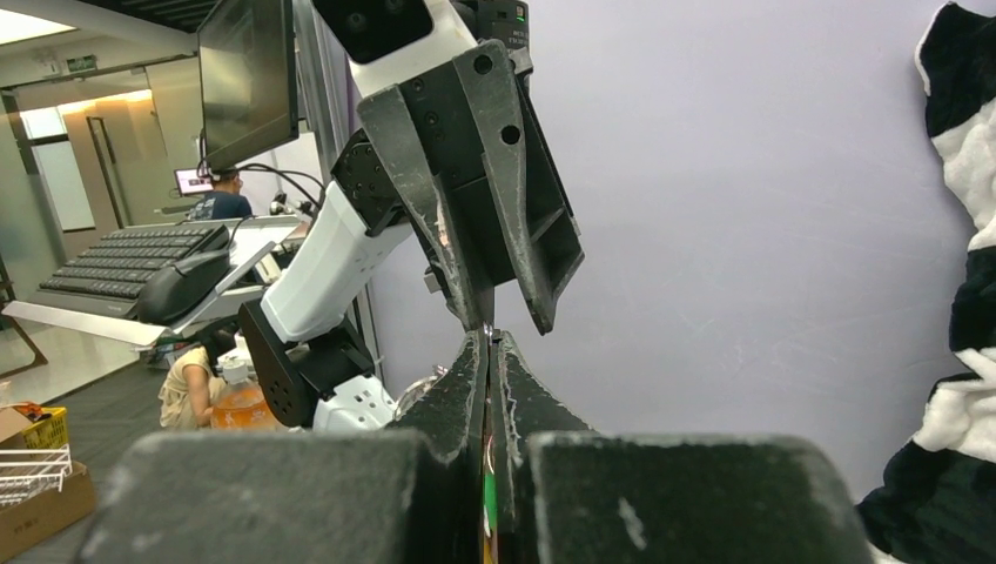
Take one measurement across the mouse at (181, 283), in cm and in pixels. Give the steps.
Actual span ≈ 4.8 cm
Edges: (168, 265), (197, 304)
Span in the image = √((197 - 168)² + (304 - 265)²) = 49 px
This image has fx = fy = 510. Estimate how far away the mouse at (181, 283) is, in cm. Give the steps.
Depth = focal length × actual span / span in the image = 510 × 4.8 / 49 = 50.0 cm
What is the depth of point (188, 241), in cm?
56.7
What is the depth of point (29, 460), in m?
2.270
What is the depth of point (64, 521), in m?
2.079
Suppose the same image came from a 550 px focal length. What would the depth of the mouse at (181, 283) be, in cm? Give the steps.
Depth = focal length × actual span / span in the image = 550 × 4.8 / 49 = 53.9 cm
